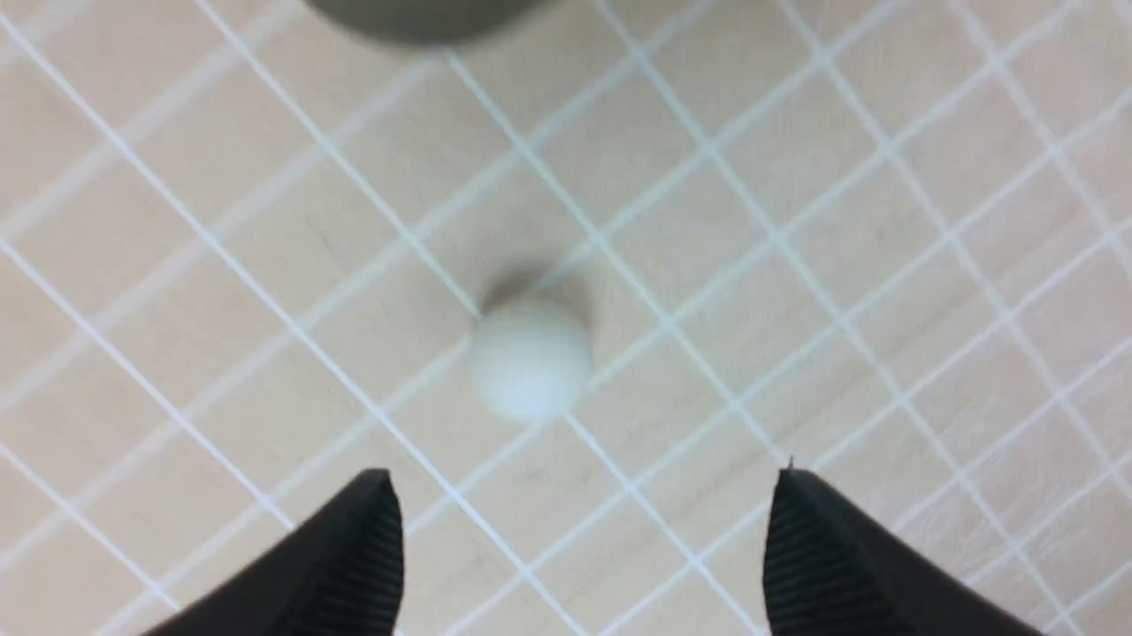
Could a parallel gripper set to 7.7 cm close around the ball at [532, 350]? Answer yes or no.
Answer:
Yes.
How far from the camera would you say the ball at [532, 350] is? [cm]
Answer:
22.0 cm.
